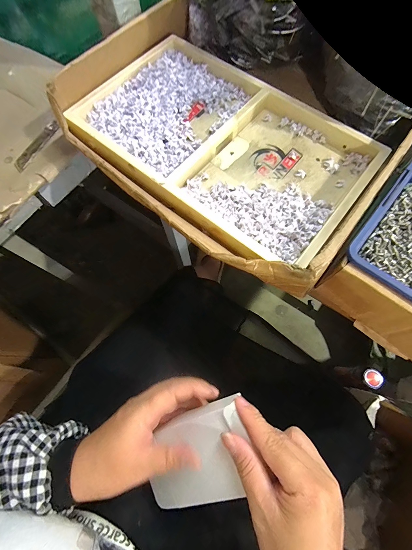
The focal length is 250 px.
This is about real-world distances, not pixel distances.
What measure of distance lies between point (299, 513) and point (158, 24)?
524 millimetres

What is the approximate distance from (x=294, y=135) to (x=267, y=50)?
11.9cm

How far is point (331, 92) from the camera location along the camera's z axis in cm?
29.8

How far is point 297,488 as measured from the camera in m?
0.174

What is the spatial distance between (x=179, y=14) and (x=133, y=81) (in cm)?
12.2

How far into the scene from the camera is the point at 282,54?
1.032 ft

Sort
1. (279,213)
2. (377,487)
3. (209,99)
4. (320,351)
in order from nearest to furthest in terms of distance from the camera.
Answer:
(279,213)
(209,99)
(377,487)
(320,351)

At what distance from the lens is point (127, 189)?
0.846ft

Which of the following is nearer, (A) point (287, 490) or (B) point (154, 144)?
(A) point (287, 490)

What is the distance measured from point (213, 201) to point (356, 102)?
7.46 inches

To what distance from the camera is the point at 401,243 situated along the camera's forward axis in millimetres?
224

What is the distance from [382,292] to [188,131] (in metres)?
0.268

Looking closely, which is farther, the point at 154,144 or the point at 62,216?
the point at 62,216

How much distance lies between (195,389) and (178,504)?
4.76 inches

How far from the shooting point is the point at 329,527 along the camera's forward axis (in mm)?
167

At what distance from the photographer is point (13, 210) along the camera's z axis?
294 millimetres

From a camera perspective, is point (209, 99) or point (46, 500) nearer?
point (46, 500)

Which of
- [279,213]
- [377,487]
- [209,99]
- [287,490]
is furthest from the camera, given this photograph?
[377,487]

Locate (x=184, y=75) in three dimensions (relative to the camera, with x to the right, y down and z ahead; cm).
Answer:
(-2.8, -25.9, 32.4)

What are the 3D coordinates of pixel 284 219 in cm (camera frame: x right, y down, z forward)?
(8.1, -5.8, 25.7)

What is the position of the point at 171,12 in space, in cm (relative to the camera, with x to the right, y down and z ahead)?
(-4.5, -34.4, 32.6)

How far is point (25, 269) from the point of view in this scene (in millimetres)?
1092

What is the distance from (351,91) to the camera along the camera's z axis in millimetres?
269
